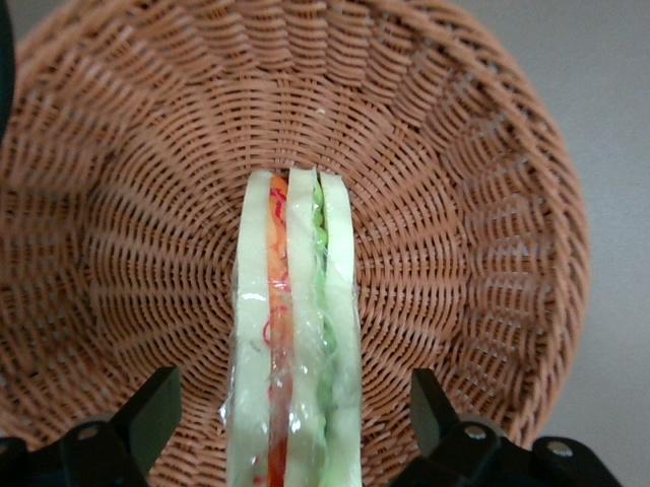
Which of the sandwich at (294, 335) and pixel (194, 102) is at the front, depth-wise? -> the sandwich at (294, 335)
How far is the basket at (477, 202) from me, looking through this camera? A rough figure will do. -> around 0.20m
Who is nearer to the camera, pixel (443, 415) or pixel (267, 118)? -> pixel (443, 415)
What's the distance from my viewpoint to pixel (81, 416)? A rough figure will do. -> around 0.21m
What depth does the camera see pixel (123, 77) at? A rough figure will do. -> around 0.19m
